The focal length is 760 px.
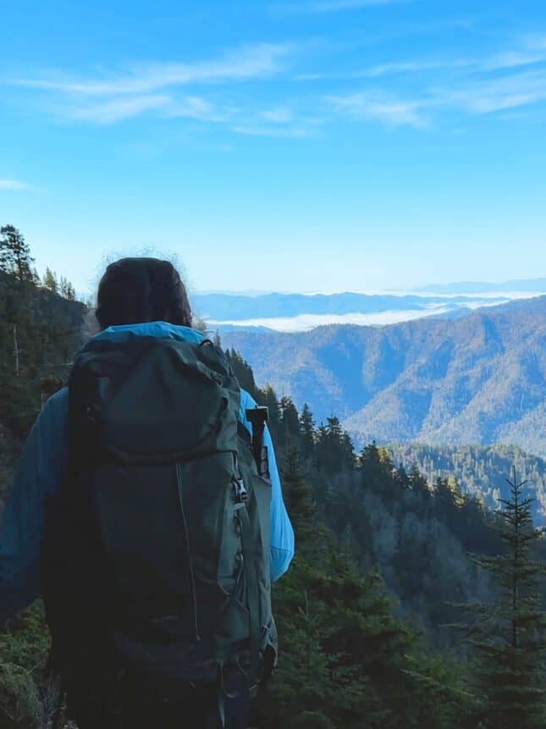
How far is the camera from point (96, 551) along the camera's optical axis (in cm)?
196

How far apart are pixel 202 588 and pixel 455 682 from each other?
8098 mm

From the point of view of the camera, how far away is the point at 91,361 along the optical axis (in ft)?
6.73

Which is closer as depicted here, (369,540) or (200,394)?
(200,394)

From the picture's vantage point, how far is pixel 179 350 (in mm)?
2113

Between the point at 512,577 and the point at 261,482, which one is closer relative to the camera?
the point at 261,482

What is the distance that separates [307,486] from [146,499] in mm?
17764

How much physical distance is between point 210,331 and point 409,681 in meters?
7.60

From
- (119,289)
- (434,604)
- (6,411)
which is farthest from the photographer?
(434,604)

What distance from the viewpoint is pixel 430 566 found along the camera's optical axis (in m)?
74.9

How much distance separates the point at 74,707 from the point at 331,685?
6494 millimetres

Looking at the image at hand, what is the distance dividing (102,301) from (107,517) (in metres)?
0.70

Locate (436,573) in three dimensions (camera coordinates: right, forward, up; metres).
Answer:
(16.22, 74.59, -20.78)

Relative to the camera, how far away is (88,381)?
6.67 ft

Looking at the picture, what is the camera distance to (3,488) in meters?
23.6

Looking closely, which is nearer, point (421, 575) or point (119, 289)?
point (119, 289)

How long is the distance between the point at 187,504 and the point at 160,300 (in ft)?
2.16

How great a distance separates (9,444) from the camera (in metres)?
27.5

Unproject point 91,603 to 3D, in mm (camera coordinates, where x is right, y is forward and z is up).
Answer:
(-474, 1975, -622)

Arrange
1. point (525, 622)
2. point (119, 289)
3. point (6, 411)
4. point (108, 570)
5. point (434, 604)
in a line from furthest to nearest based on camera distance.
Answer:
point (434, 604) > point (6, 411) > point (525, 622) > point (119, 289) > point (108, 570)

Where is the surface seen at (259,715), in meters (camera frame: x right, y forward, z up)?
(-0.15, 8.15, -3.81)

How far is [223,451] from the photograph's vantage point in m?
2.06

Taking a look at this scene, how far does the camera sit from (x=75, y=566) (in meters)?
1.98
